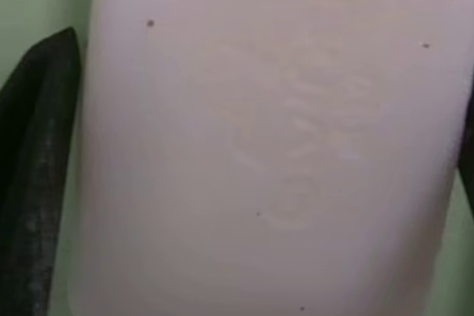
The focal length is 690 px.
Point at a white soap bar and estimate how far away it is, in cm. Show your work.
Pixel: (285, 87)
Edges: (84, 65), (465, 110)
Span in pixels = √((465 − 84)² + (110 − 65)²) = 384 px
Physical span ≈ 5.9 cm
Distance = focal length × physical span ÷ span in pixels = 690 × 5.9 ÷ 384 = 10.6 cm
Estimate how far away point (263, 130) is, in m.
0.105
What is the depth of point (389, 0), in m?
0.102
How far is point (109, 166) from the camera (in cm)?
10.7
